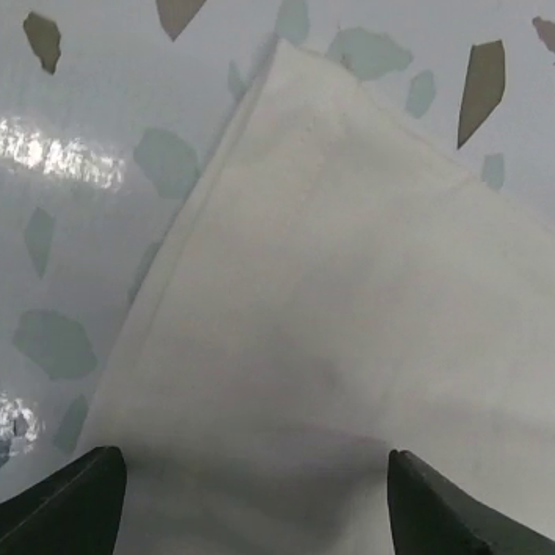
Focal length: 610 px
To reach the cloth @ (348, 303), the hand has to go right.
Along the gripper's pointing direction, the cloth lies ahead of the fingertips by 34 millimeters.
